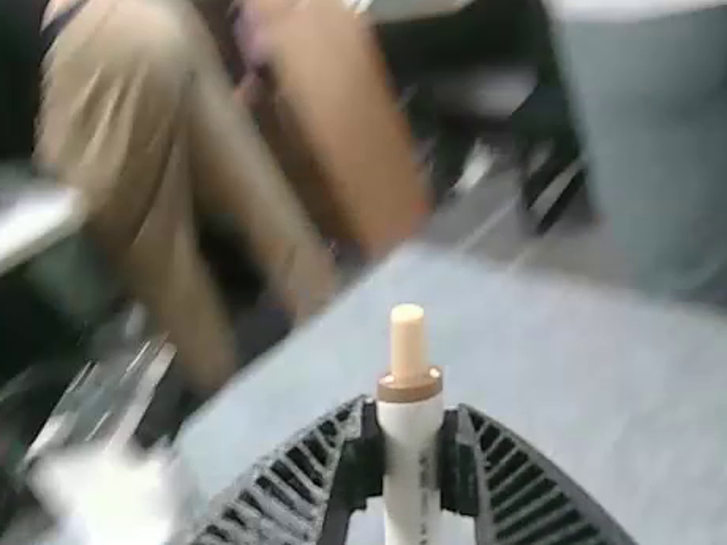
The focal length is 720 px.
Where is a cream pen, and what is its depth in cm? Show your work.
Location: (410, 488)
Opposite edges: (383, 498), (440, 498)
Apparent size = 440 - 383 = 57 px
Real size ≈ 1.1 cm
Distance from the camera = focal length · real size / apparent size = 720 · 1.1 / 57 = 13.9 cm
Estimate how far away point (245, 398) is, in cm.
73.9
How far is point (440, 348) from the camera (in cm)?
70.0
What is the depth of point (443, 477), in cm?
13.5
